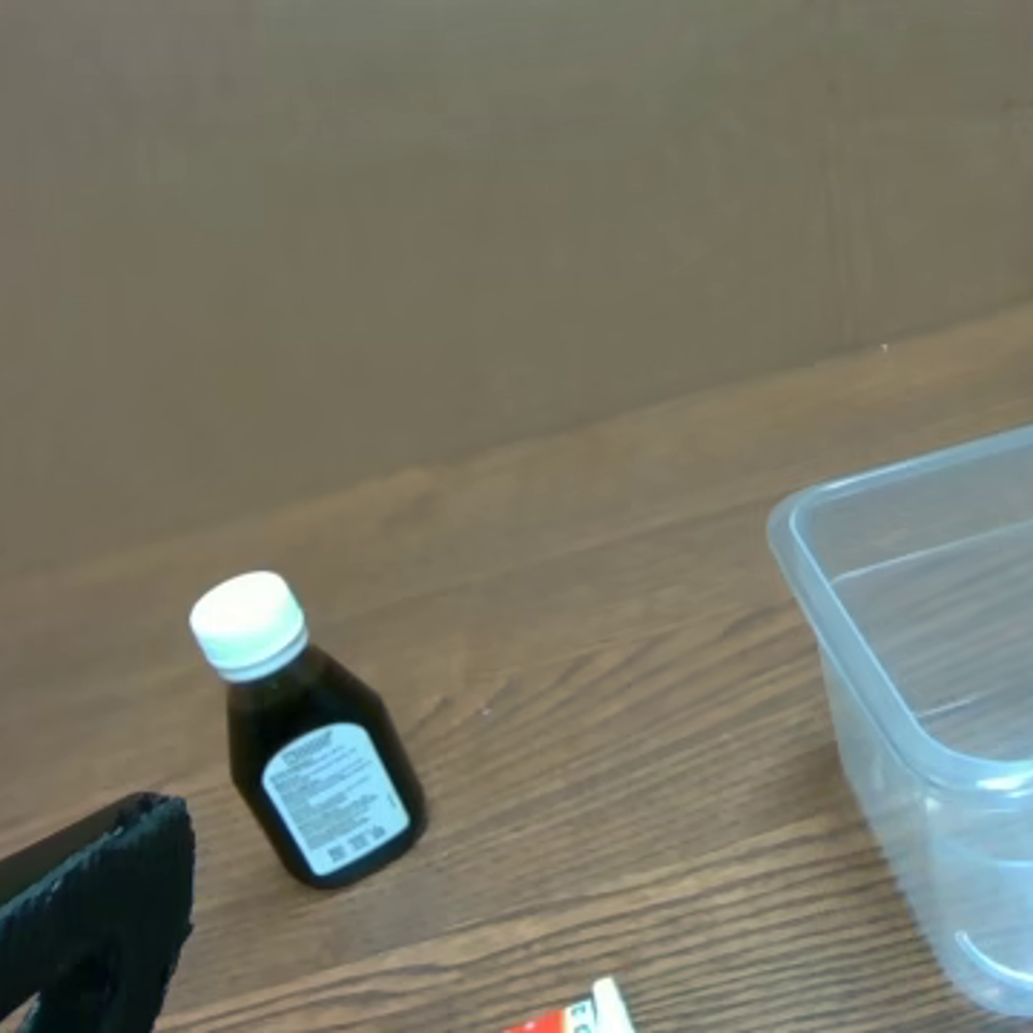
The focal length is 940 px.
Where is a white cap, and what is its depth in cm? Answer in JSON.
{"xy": [245, 615], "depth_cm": 27.6}
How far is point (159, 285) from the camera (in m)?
0.53
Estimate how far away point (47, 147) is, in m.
0.49
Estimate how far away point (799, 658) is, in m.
0.37
